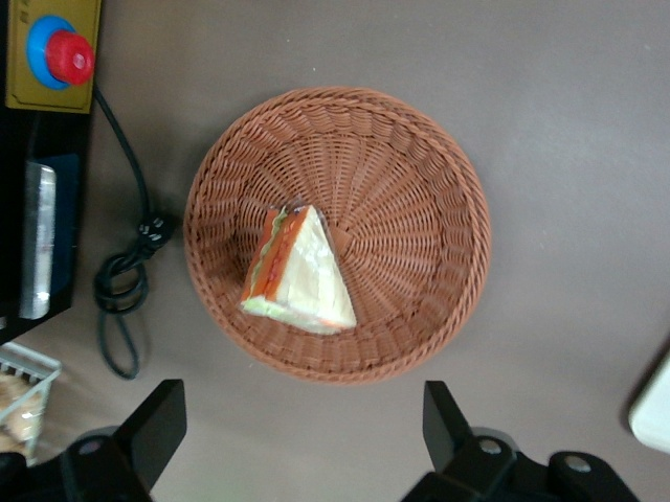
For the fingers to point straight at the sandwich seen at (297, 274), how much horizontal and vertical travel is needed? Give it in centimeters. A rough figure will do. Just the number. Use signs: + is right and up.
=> [-2, 1]
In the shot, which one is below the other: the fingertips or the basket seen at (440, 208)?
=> the fingertips
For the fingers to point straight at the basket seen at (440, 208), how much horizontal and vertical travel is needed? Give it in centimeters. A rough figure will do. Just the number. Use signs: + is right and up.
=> [12, 6]
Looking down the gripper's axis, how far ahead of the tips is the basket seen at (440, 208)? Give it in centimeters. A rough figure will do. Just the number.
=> 25
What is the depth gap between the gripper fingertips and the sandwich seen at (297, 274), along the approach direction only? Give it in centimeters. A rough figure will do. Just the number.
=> 19
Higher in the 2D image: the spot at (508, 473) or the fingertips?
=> the fingertips
